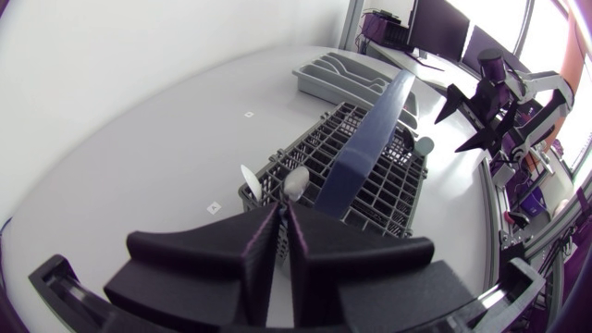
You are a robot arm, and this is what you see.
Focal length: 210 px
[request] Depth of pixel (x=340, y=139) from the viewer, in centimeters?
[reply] About 24.5 cm.
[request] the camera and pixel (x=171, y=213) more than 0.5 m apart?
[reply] No
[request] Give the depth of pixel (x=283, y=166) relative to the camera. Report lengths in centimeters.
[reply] Estimated at 19.9 cm.
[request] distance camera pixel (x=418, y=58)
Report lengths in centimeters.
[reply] 120.2 cm from the camera.
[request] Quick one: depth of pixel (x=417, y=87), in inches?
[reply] 30.0 in from the camera.
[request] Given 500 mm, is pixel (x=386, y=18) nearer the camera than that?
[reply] No
